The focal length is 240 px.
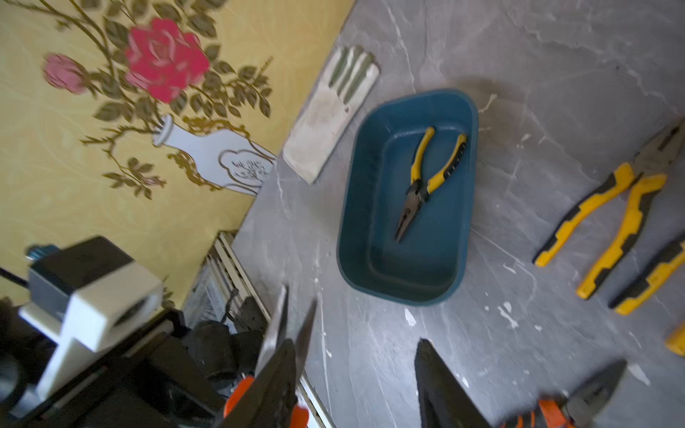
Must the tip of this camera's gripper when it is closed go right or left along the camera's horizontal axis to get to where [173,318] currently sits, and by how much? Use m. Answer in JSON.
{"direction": "left", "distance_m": 0.121}

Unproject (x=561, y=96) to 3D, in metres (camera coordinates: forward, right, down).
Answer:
(0.280, 0.246, -0.130)

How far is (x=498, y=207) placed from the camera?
29.2 centimetres

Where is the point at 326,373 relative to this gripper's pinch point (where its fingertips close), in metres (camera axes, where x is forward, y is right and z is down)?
(0.284, -0.037, 0.182)

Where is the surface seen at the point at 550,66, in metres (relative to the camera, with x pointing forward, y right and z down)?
(0.292, 0.244, -0.169)

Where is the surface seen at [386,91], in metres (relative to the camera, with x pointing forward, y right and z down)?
(0.422, 0.065, -0.203)

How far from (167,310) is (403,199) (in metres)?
0.30

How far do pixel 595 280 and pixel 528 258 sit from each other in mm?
54

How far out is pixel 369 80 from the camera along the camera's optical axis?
17.32 inches

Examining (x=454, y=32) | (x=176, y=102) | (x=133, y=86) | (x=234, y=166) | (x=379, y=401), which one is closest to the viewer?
(x=379, y=401)

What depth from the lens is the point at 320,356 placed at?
39.2 centimetres

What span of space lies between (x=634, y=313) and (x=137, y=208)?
758mm

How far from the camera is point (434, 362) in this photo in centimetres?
7.8

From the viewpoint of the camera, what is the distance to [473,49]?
35.2cm

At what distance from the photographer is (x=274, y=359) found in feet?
0.27

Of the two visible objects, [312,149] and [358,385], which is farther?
[312,149]

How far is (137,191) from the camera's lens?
0.48m

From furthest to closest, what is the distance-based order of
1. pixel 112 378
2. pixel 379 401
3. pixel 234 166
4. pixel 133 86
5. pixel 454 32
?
pixel 234 166, pixel 133 86, pixel 454 32, pixel 379 401, pixel 112 378

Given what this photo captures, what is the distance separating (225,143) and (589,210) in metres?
0.61

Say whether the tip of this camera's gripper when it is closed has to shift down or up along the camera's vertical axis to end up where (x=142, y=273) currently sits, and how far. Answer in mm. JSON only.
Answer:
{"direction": "up", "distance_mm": 24}

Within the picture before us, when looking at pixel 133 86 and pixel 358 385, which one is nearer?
pixel 358 385

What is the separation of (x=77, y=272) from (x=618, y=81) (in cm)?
45.8

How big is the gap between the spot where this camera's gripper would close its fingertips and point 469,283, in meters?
0.25

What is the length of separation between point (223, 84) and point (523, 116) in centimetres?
52.2

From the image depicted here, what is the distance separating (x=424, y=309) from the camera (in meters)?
0.32

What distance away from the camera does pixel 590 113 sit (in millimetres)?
261
